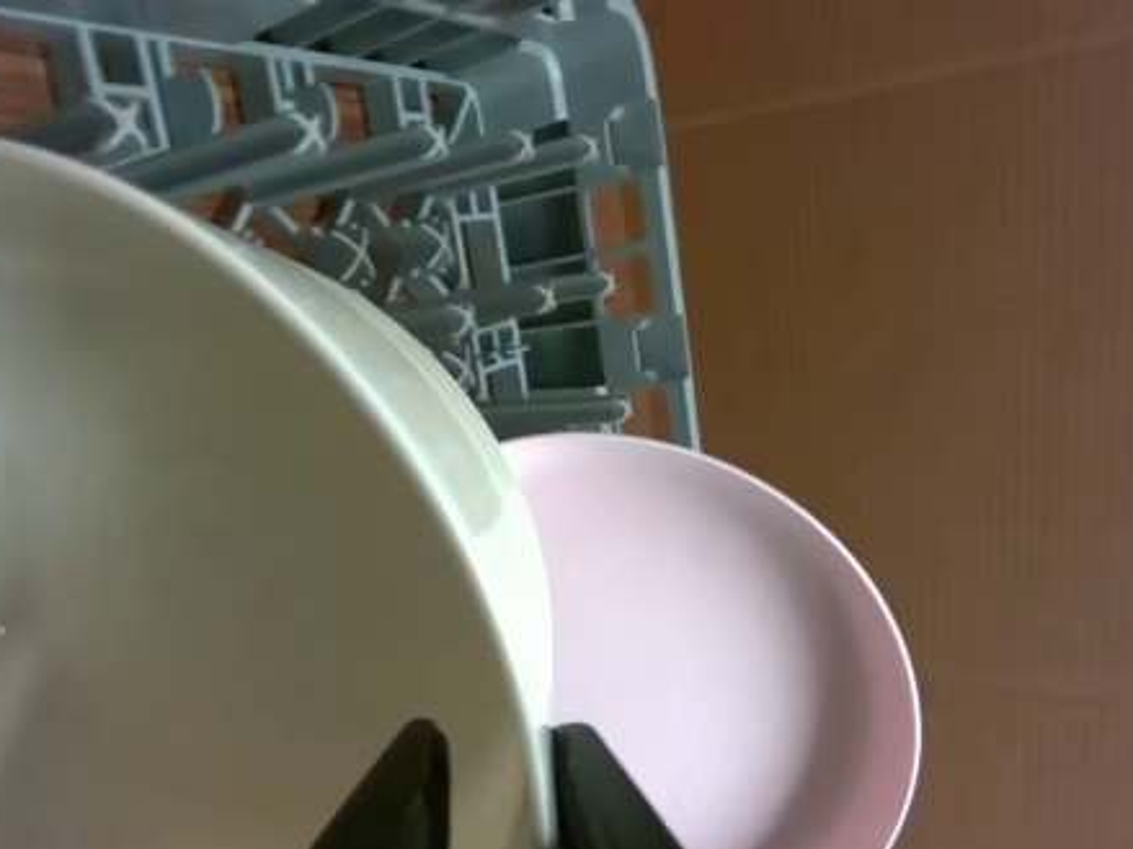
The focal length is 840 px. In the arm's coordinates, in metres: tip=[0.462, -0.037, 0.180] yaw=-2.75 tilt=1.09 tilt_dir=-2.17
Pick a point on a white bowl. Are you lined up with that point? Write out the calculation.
White bowl: pixel (107, 553)
Spot straight below the gripper: (109, 697)
Offset right in the picture ≈ -0.001 m
Offset up in the picture ≈ 0.023 m
Picture right, in the arm's axes = (cos(yaw), sin(yaw)) = (cos(-2.75), sin(-2.75)) = (-0.924, -0.382)
Picture up, in the arm's axes = (-sin(yaw), cos(yaw)) = (0.382, -0.924)
Move = offset right × picture right + offset up × picture up = -0.001 × (-0.924, -0.382) + 0.023 × (0.382, -0.924) = (0.010, -0.021) m
New position = tip + move = (0.462, -0.037) + (0.010, -0.021) = (0.472, -0.058) m
Distance to move = √(0.010² + (-0.021)²) = 0.023 m
Lined up (within 0.02 m)? 0.023 ≥ 0.02, so no
